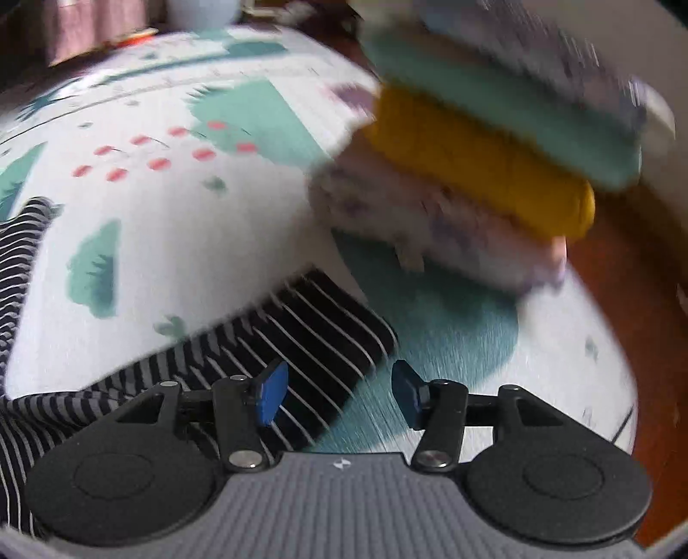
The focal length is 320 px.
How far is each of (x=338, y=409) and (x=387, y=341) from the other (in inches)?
2.43

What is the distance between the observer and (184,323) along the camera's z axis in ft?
0.681

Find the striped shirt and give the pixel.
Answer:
[301,344]

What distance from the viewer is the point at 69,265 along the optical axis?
0.210 meters

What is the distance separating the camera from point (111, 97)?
408mm

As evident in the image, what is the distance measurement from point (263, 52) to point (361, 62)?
0.259m

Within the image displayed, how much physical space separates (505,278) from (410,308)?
0.302ft

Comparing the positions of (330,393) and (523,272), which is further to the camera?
(523,272)

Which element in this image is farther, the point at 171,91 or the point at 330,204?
the point at 171,91

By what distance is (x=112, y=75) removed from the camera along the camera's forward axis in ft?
1.601

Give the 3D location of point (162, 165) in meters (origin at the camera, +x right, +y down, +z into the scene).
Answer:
(-0.200, -0.141, 0.304)

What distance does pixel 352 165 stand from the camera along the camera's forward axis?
220 millimetres

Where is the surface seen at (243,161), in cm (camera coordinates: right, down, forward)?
(-10.7, -14.4, 32.7)

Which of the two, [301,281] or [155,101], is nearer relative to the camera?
[301,281]

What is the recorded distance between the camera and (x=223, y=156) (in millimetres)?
327

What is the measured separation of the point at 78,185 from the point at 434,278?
0.405 meters

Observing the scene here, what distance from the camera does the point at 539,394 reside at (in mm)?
224

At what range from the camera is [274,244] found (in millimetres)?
264
